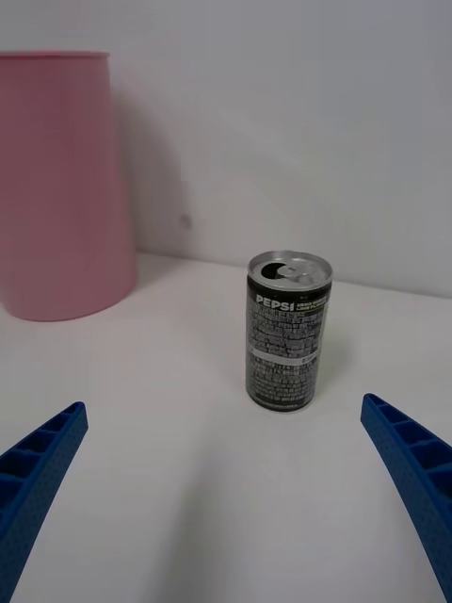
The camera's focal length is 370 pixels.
* **the can width (centimeters):** 5
* **the can estimated length (centimeters):** 11
* **depth reading for the can (centimeters):** 21
